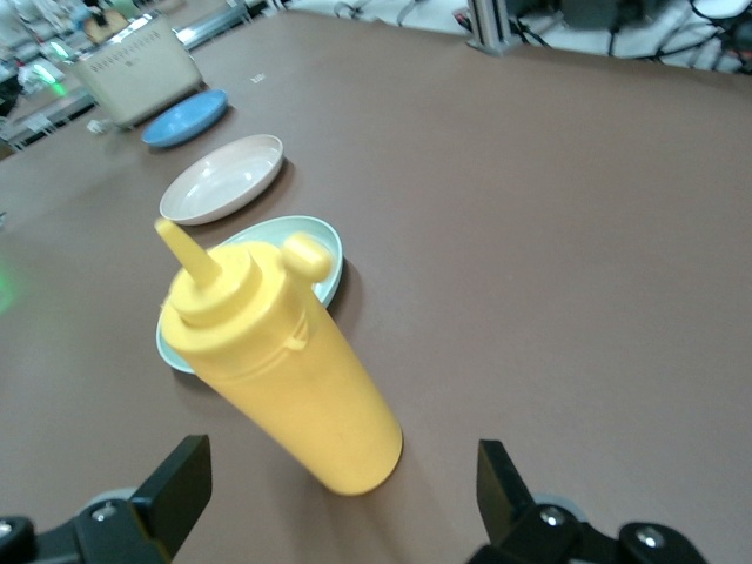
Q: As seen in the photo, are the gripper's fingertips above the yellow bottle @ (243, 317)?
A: No.
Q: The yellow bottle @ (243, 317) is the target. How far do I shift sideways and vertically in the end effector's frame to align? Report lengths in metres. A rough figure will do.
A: To line the gripper up with the yellow bottle @ (243, 317) in its own frame, it should move 0.04m to the left and 0.04m up.
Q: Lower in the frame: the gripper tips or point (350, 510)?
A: In the frame, point (350, 510) appears lower than the gripper tips.
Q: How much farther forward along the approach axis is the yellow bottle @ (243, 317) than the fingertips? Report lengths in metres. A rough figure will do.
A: In the pointing direction, the distance still to close between the jaws and the yellow bottle @ (243, 317) is 0.02m.
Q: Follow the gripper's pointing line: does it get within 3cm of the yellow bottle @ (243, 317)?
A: no
